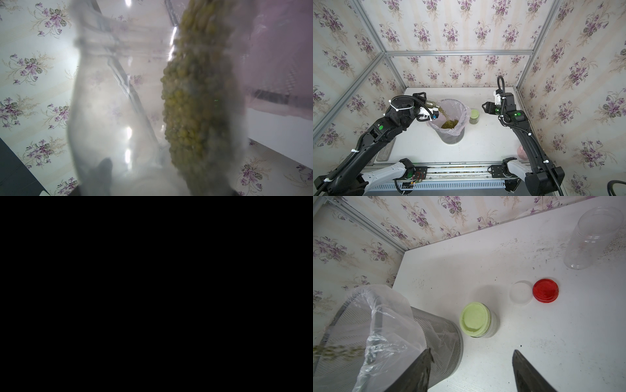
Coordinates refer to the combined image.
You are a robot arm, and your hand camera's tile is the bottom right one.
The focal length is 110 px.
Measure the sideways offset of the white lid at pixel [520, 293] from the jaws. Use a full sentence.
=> The left/right displacement of the white lid at pixel [520, 293] relative to the tool tip is 153 mm to the right.
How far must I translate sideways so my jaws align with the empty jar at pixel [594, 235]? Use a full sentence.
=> In the left-right direction, the empty jar at pixel [594, 235] is displaced from the claw by 236 mm to the right.
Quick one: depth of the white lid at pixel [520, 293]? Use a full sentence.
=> The white lid at pixel [520, 293] is at a depth of 342 mm.
